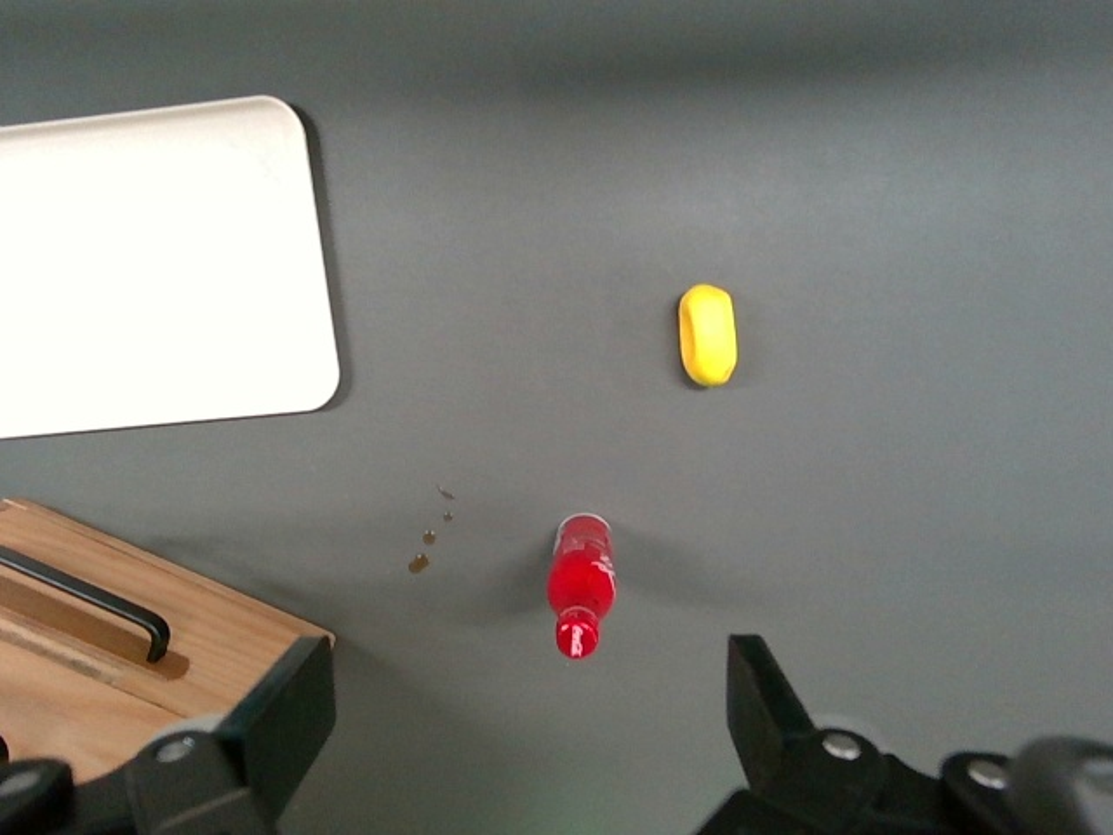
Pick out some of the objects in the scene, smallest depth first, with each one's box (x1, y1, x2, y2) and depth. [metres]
wooden box: [0, 499, 330, 781], 0.457 m
red bottle: [548, 513, 616, 659], 0.476 m
yellow soap bar: [678, 284, 737, 386], 0.530 m
white tray: [0, 97, 339, 438], 0.584 m

